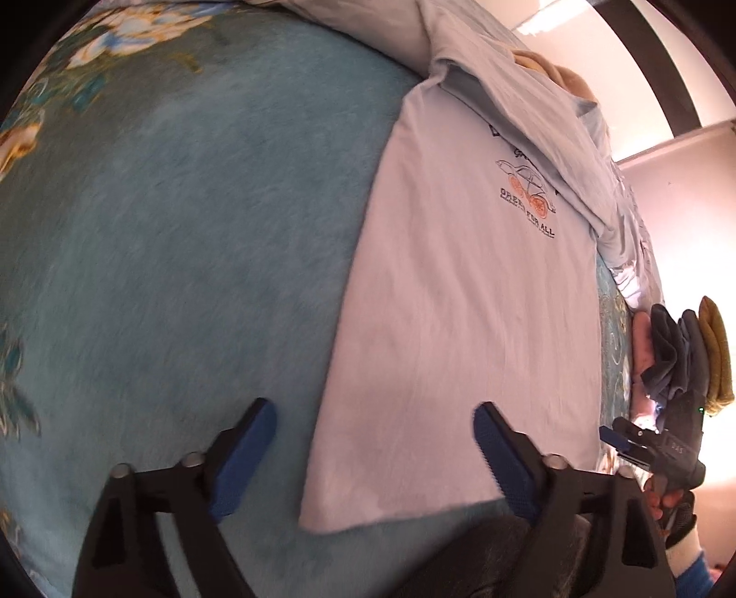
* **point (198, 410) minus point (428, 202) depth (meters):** -0.075
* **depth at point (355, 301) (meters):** 0.152
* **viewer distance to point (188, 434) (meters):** 0.105
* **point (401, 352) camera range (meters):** 0.158
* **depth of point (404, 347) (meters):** 0.159
